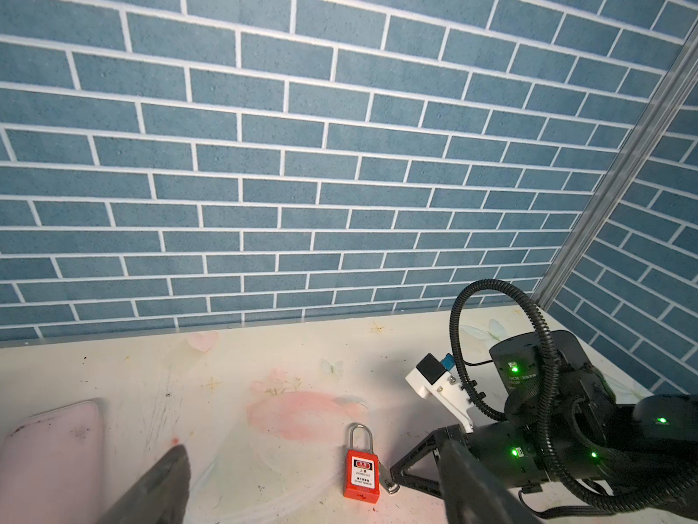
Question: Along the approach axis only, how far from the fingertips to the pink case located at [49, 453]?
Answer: That'd be 156mm.

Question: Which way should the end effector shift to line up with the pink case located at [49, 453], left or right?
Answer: Left, I think.

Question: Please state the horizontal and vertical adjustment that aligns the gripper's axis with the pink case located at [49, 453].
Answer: The gripper should go 289mm left and 213mm down.

